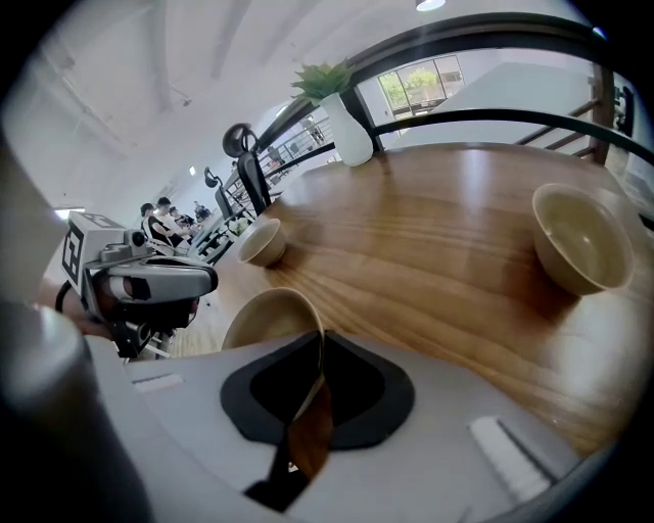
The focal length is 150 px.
camera-to-point (401, 153) distance (millimeters):
336
which farther point (396, 340) or point (410, 176):
point (410, 176)
camera-nearest of point (201, 141) and point (429, 317):
point (429, 317)
point (218, 186) range from camera (millimeters):
1315
